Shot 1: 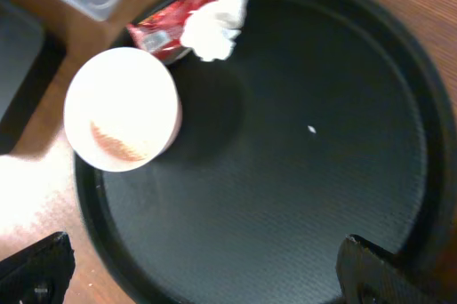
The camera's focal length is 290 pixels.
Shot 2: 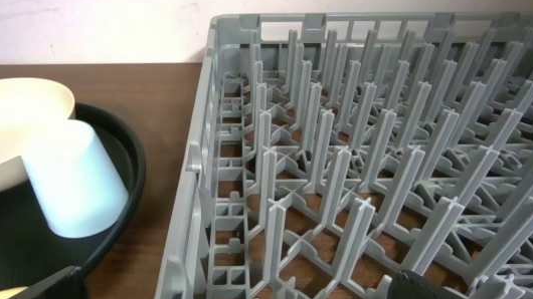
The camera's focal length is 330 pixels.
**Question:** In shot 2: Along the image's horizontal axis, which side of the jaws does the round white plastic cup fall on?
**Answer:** left

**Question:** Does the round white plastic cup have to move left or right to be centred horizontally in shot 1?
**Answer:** right

